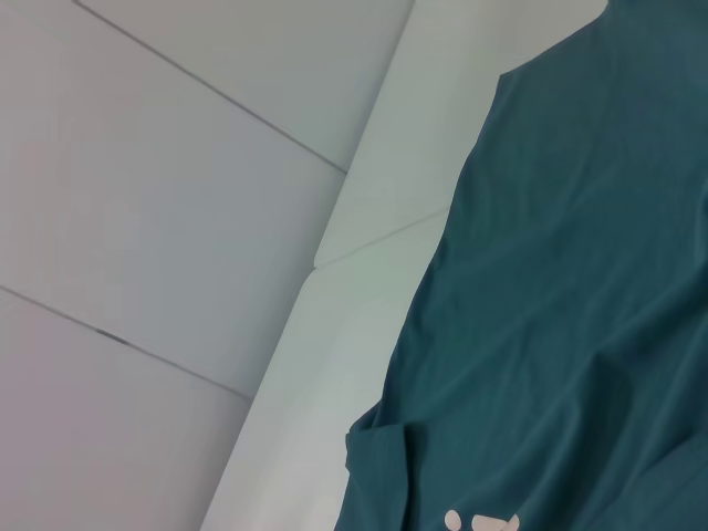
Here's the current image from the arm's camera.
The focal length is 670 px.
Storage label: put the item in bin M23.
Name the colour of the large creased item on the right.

Dark teal

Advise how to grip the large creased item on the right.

Pinch a raised fold, lift gently

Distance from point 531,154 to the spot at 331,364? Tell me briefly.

Just about 353 mm.

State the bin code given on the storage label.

M23

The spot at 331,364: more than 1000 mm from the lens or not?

No.

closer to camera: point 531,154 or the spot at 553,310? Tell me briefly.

It's the spot at 553,310.

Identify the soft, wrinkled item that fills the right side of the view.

A piece of cloth

